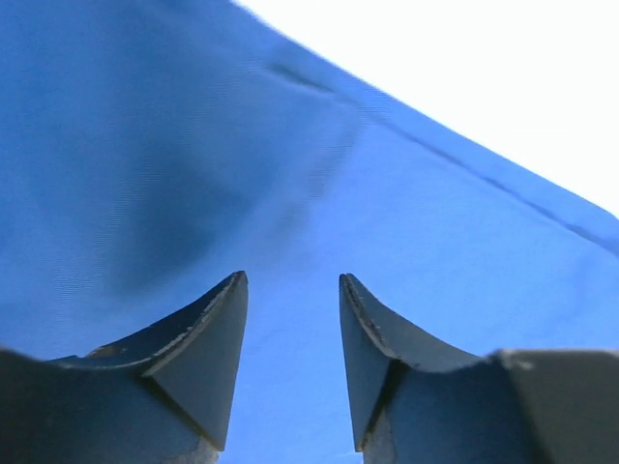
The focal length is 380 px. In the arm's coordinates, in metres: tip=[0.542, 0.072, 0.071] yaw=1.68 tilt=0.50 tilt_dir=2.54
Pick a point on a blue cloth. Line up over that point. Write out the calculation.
Blue cloth: pixel (184, 149)
Going straight down, the gripper lands at: (268, 228)
Offset right in the image ≈ -0.033 m
Offset up in the image ≈ 0.044 m
Image right, in the arm's axes = (cos(yaw), sin(yaw)) = (cos(1.68), sin(1.68)) = (-0.109, 0.994)
Image up, in the arm's axes = (-sin(yaw), cos(yaw)) = (-0.994, -0.109)
Move = offset right × image right + offset up × image up = -0.033 × (-0.109, 0.994) + 0.044 × (-0.994, -0.109) = (-0.040, -0.038) m
Goal = tip + move = (0.542, 0.072) + (-0.040, -0.038) = (0.502, 0.034) m
Distance to move = √((-0.040)² + (-0.038)²) = 0.055 m
Already lined up (within 0.02 m)? 0.055 ≥ 0.02, so no
